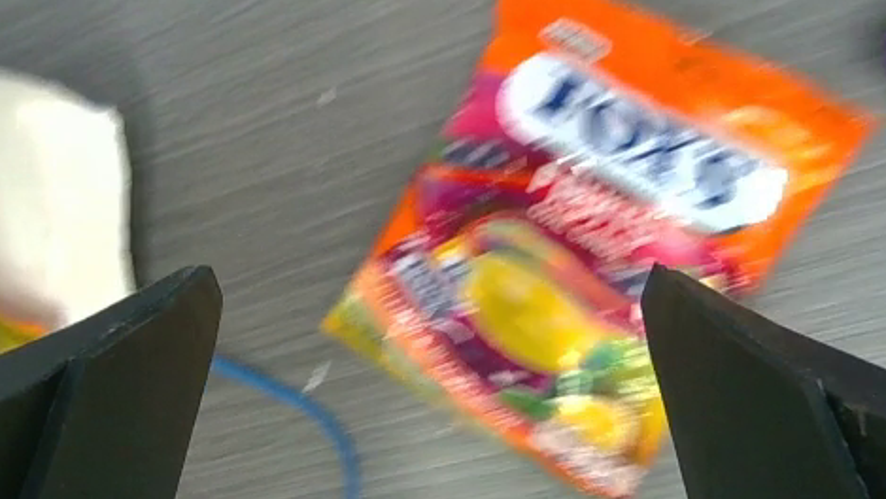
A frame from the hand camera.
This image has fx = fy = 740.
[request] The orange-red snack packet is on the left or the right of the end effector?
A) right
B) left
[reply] A
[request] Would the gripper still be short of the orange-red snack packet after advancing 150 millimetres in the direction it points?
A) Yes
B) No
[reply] B
